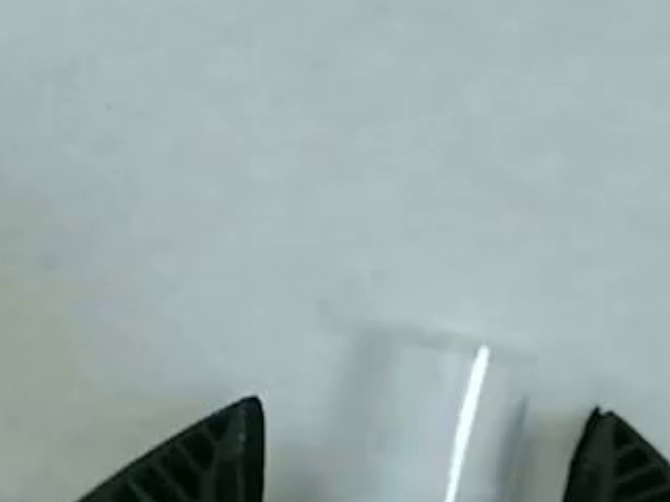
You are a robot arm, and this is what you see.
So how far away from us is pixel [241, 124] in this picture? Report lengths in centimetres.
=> I'd say 13.3 centimetres.
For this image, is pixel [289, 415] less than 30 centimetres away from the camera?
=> Yes.
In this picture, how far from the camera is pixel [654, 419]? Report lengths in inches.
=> Roughly 4.8 inches from the viewpoint.
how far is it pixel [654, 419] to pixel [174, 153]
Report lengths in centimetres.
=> Best guess: 7.5 centimetres.
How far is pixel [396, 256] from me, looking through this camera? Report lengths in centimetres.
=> It's 12.9 centimetres away.
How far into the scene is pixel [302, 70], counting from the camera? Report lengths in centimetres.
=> It's about 13.1 centimetres away.
